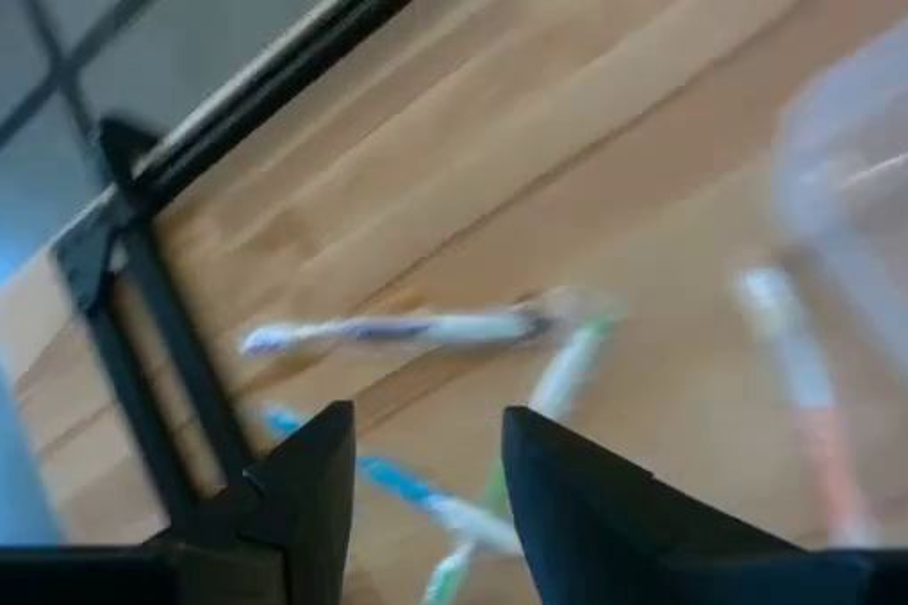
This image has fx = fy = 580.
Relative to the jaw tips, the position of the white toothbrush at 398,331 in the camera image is higher.
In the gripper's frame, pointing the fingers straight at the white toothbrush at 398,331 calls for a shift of 2 mm to the right and 62 mm down.
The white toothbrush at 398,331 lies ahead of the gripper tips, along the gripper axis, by 220 mm.
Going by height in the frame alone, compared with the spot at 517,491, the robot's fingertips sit higher.
